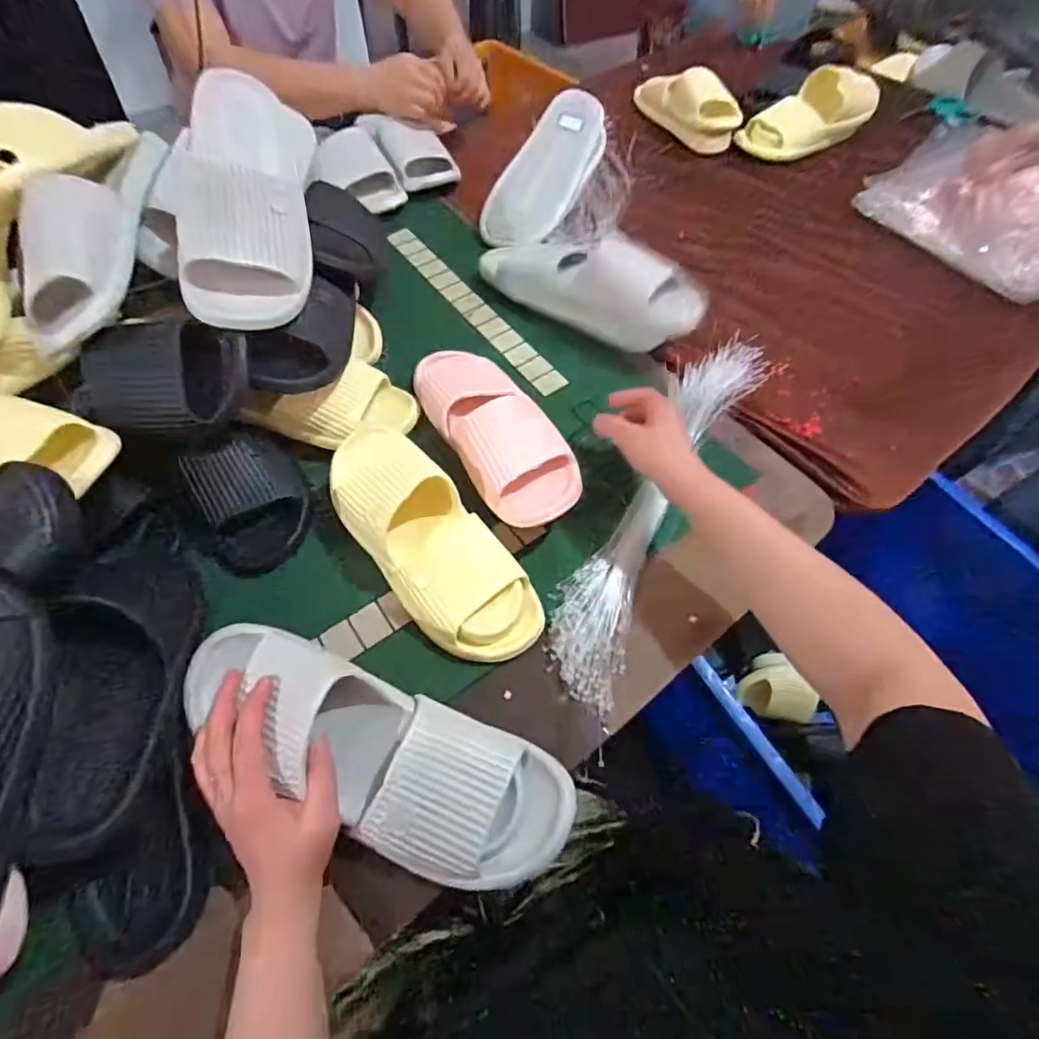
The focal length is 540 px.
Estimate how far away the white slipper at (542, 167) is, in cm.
79.5
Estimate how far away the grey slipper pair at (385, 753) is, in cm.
41.1
